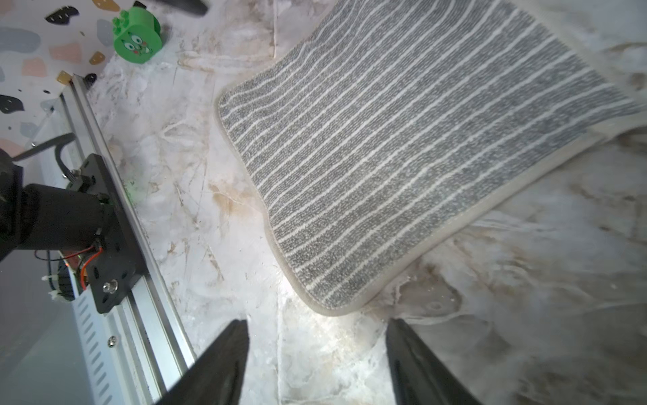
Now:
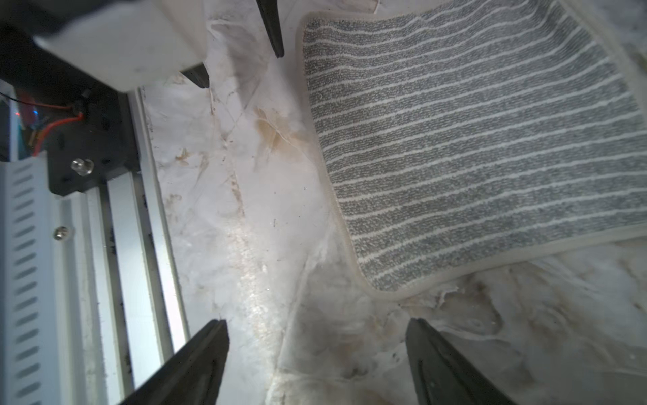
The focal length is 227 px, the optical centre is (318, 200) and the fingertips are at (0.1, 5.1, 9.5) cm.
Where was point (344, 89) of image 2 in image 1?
[264, 138]
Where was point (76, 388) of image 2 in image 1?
out of view
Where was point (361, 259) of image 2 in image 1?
[308, 287]
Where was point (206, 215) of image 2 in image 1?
[198, 290]
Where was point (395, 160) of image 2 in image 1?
[319, 182]
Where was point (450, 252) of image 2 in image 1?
[386, 248]
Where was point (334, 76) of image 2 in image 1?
[253, 132]
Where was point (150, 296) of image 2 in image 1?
[178, 369]
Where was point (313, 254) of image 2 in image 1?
[281, 292]
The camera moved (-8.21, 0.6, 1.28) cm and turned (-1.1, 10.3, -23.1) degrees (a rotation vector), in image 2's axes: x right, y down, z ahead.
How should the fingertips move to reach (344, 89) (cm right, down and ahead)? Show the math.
Same point in image 1: (264, 138)
Lens distortion: small
Without the rotation = (264, 138) rotated by (1.1, -10.3, 23.1) degrees = (251, 105)
Shift in x = 251 - 344 = -93 px
Pixels from centre = 251 - 318 = -67 px
Depth = (focal length × move right - pixels from centre × move ahead) / shift = (227 × (-8.21) - (-67) × 1.28) / (-93) = (-1863.67 - (-85.76)) / (-93) = -1777.91 / (-93) = 19.1 cm
Right of the camera ≈ 2.2 cm
Down from the camera ≈ -8.7 cm
Offset = (right, down, depth) - fingertips = (2.2, -8.7, 19.1) - (0.1, 5.1, 9.5) = (2.1, -13.8, 9.6) cm
Between the fingers? no
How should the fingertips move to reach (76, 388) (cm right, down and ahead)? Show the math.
Same point in image 1: out of view, so can't triangulate
Estimated depth ≈ 14.9 cm
Right of the camera ≈ -16.0 cm
Down from the camera ≈ 11.5 cm
Offset = (right, down, depth) - fingertips = (-16.0, 11.5, 14.9) - (0.1, 5.1, 9.5) = (-16.1, 6.4, 5.4) cm
Between the fingers? no
